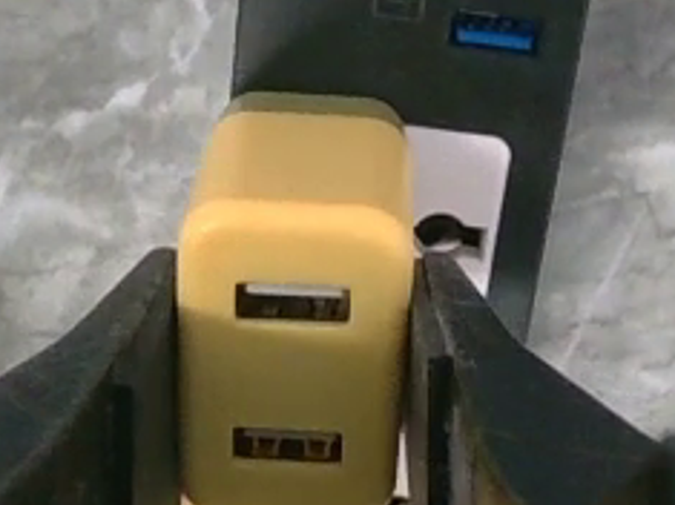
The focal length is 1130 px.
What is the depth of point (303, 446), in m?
0.133
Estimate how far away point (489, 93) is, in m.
0.160
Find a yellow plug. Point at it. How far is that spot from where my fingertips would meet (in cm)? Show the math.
Where the fingertips would meet: pixel (325, 266), depth ≈ 14.9 cm
Yellow plug: pixel (300, 248), depth ≈ 12.7 cm
Forward = object depth − fingertip depth = 12.7 − 14.9 = -2.2 cm
Right of the fingertips ≈ -0.2 cm
Down from the fingertips ≈ -0.5 cm
Distance = √(forward² + right² + down²) = √((-2.2)² + (-0.2)² + (-0.5)²) = 2.3 cm
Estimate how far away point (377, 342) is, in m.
0.129
